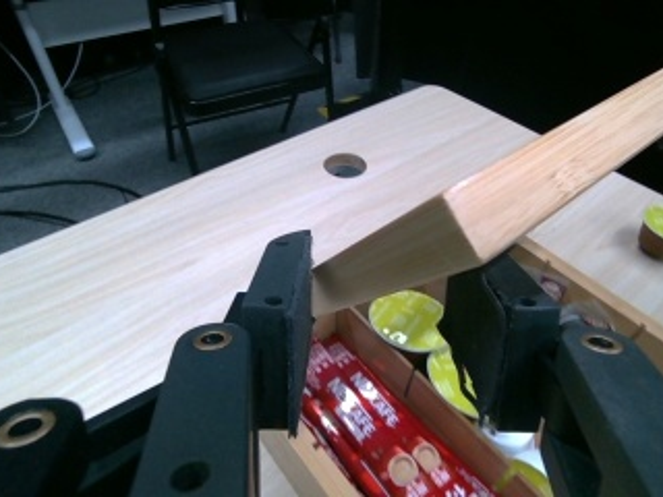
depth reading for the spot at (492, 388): 78 mm
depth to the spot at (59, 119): 1751 mm
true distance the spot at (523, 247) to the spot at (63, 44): 2013 mm
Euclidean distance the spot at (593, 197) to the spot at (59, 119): 1893 mm
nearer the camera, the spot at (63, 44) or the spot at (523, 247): The spot at (523, 247)
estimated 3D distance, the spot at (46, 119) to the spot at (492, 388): 2093 mm
